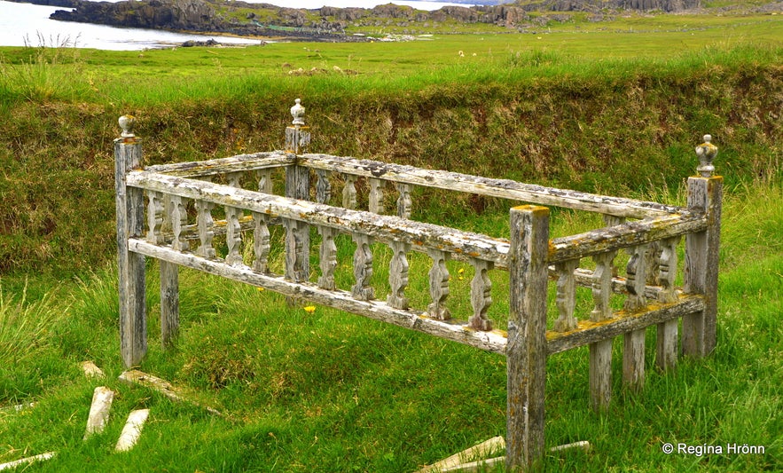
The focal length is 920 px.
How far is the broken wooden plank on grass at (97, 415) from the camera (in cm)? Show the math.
Edge pixels: (99, 386), (87, 439)
True size ≈ 38.3 cm
Size in the image = √((99 − 87)² + (439 − 386)²) = 54 px
Depth = focal length × true size ÷ size in the image = 920 × 38.3 ÷ 54 = 652.5 cm
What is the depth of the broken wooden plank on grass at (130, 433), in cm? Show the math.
Edge pixels: (141, 409), (123, 451)
True size ≈ 30.8 cm
Size in the image = √((141 − 123)² + (451 − 409)²) = 46 px
Depth = focal length × true size ÷ size in the image = 920 × 30.8 ÷ 46 = 616.0 cm
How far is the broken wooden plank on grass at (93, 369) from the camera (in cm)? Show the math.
Edge pixels: (84, 361), (102, 377)
True size ≈ 20.9 cm
Size in the image = √((102 − 84)² + (377 − 361)²) = 24 px
Depth = focal length × true size ÷ size in the image = 920 × 20.9 ÷ 24 = 801.2 cm
